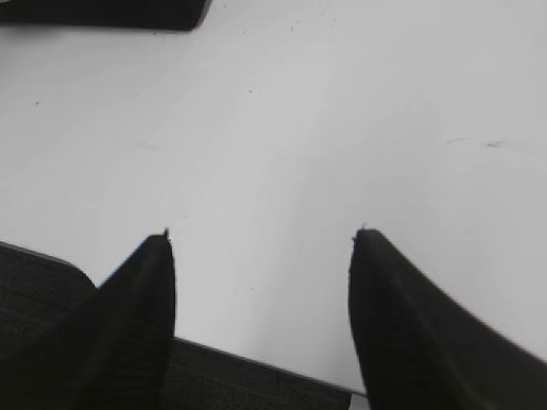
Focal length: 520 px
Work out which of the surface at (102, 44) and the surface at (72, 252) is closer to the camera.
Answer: The surface at (72, 252).
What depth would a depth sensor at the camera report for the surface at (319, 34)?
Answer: About 39.5 centimetres.
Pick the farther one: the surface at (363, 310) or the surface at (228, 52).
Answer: The surface at (228, 52).
